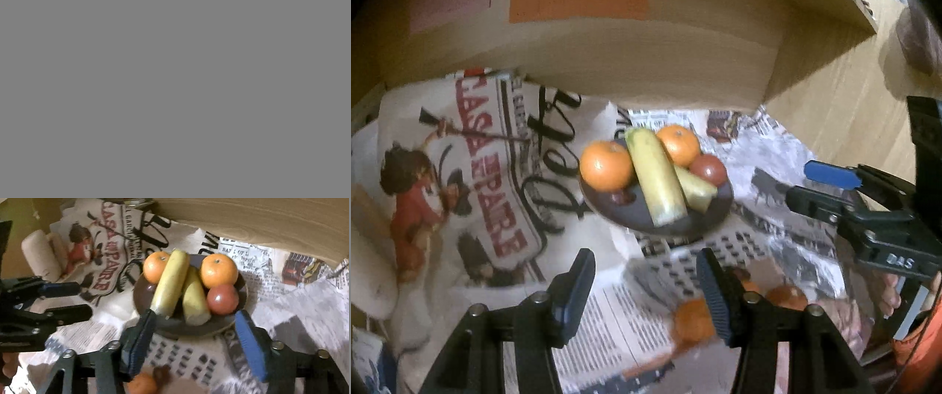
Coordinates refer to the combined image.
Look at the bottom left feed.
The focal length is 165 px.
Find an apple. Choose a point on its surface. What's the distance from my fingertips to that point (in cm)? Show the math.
Where the fingertips would meet: pixel (196, 318), depth ≈ 12.9 cm
Apple: pixel (222, 299), depth ≈ 22.7 cm
Forward = object depth - fingertip depth = 22.7 - 12.9 = 9.8 cm
Right of the fingertips ≈ 3.8 cm
Down from the fingertips ≈ 0.0 cm
Straight-line distance = √(forward² + right² + down²) = √(9.8² + 3.8² + 0.0²) = 10.5 cm
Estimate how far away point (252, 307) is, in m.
0.259
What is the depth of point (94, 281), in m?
0.319
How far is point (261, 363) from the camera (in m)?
0.066
